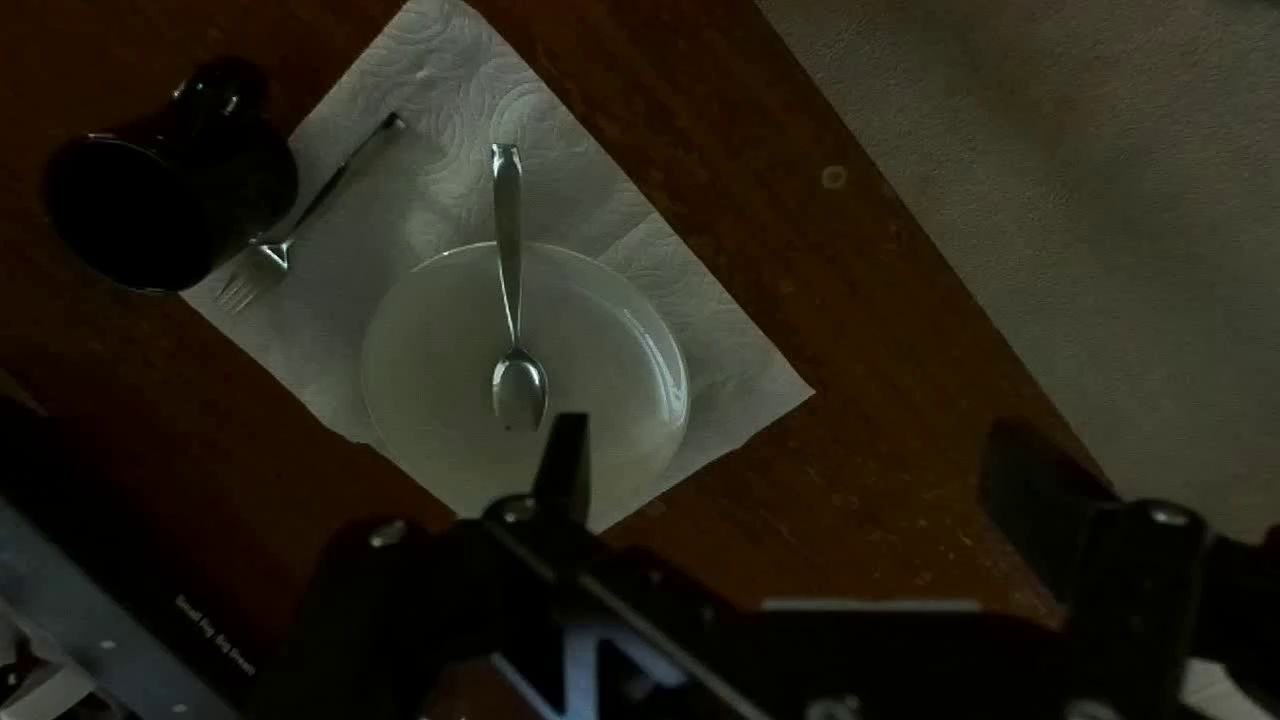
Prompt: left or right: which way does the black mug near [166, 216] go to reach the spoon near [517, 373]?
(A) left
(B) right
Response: B

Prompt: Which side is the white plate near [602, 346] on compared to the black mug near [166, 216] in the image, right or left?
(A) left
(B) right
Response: B

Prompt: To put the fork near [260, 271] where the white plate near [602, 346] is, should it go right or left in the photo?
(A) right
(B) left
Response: A

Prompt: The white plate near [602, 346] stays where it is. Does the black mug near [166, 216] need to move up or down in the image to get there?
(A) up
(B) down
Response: B

